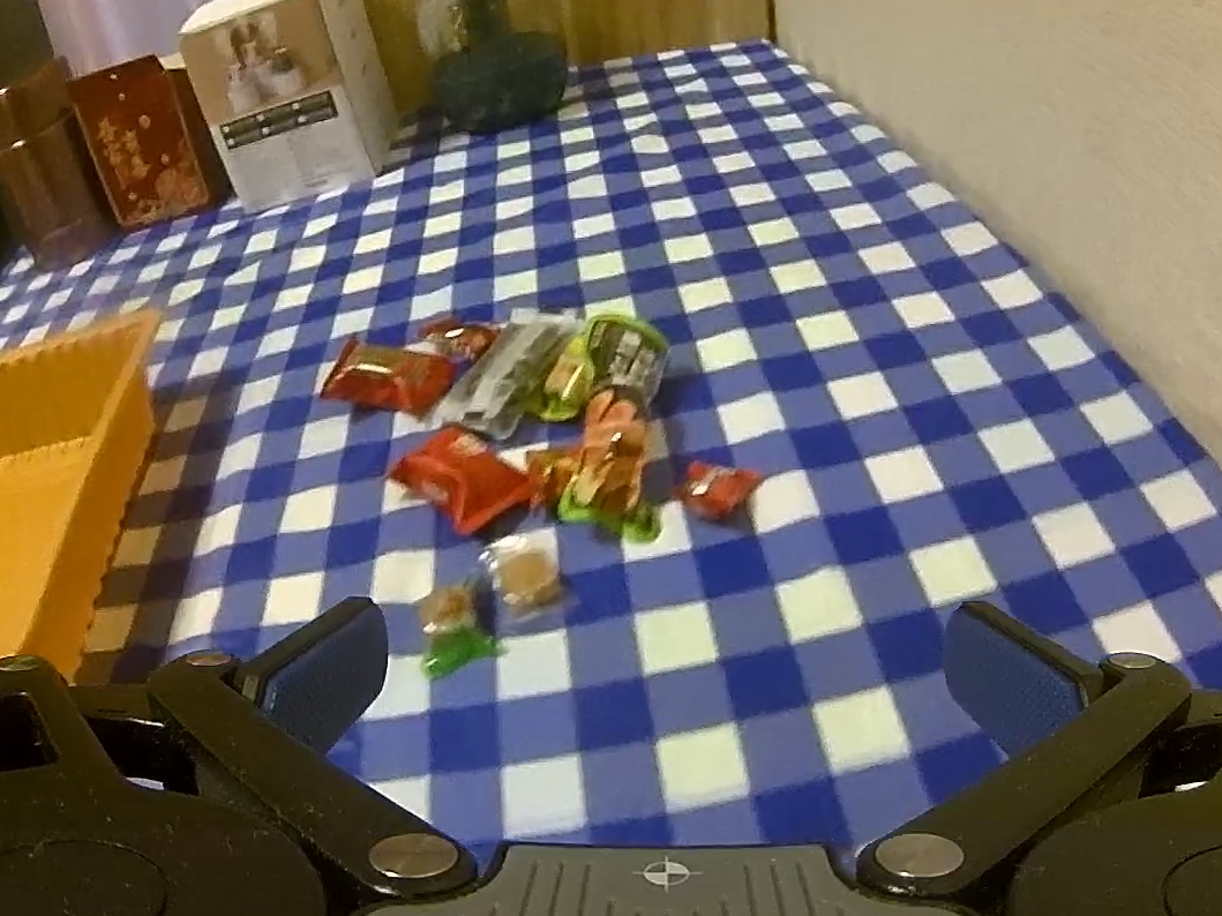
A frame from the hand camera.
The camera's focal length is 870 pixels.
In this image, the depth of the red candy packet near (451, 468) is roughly 37 centimetres.
